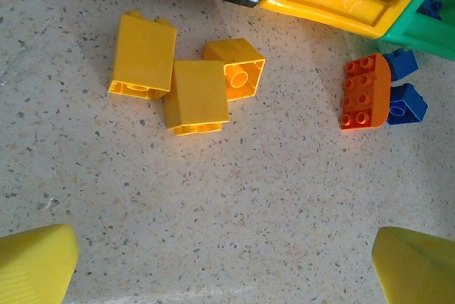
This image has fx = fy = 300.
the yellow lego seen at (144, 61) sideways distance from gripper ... left: 4.5 centimeters
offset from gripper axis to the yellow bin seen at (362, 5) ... right: 10.3 centimeters, up: 5.6 centimeters
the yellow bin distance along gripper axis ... 17.7 centimeters
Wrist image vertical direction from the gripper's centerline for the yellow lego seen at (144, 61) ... up
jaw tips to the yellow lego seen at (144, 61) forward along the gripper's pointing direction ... 9.5 centimeters
